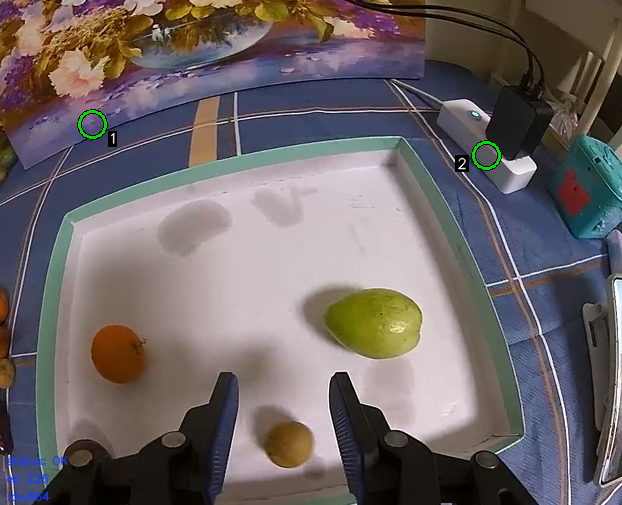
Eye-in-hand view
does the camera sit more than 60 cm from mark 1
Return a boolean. False
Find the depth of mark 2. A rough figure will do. Roughly 26 cm.
